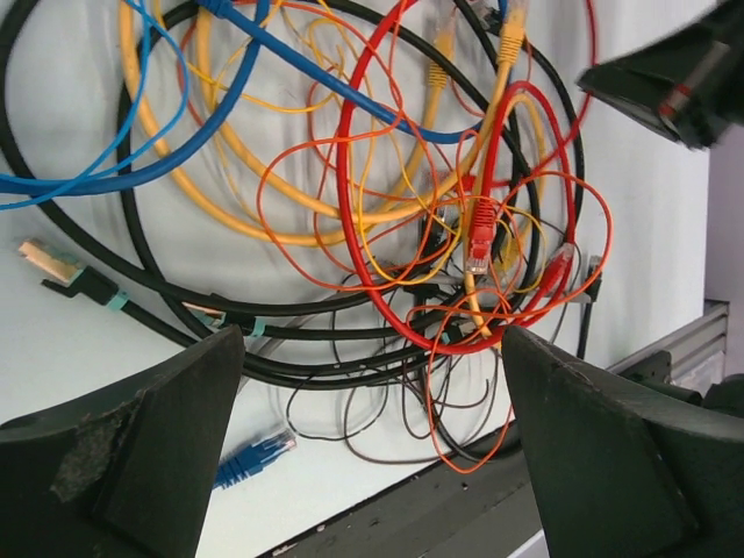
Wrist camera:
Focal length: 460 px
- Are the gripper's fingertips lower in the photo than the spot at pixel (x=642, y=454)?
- no
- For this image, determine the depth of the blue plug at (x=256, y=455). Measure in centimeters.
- approx. 24.2 centimetres
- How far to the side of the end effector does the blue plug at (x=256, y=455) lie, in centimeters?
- left by 6.2 centimetres
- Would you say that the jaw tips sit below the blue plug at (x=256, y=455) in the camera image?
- no
